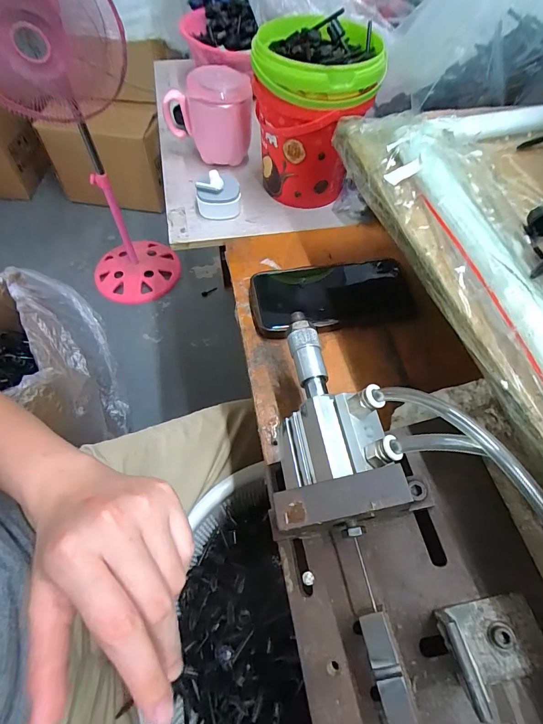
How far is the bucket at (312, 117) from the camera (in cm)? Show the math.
Opposite edges: (318, 14), (318, 208)
Actual size ≈ 22.6 cm
Size in pixels = 208 - 14 = 194 px
Focal length ≈ 370 px
Distance from the camera = focal length * actual size / size in pixels = 370 * 22.6 / 194 = 43.1 cm
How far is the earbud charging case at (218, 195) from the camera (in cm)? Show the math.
Opposite edges: (215, 169), (215, 220)
Actual size ≈ 6.2 cm
Size in pixels = 220 - 169 = 51 px
Distance from the camera = focal length * actual size / size in pixels = 370 * 6.2 / 51 = 45.0 cm
